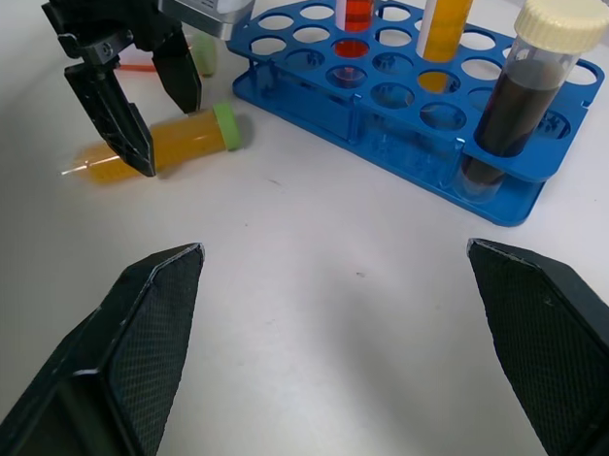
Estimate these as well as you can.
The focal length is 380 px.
In terms of distance to the camera, between pixel [433, 384] and pixel [164, 283] the larger belongs to pixel [433, 384].
The actual distance between pixel [409, 131] and pixel [575, 304] is close to 23cm.
Of pixel [311, 218] and pixel [581, 344], the camera is farther from pixel [311, 218].
For pixel [575, 304] versus pixel [409, 131], the deeper object is pixel [409, 131].
Pixel [307, 110] appears at a camera distance of 29cm.
The distance separating pixel [433, 384] and pixel [307, 110] is roughly 20cm.
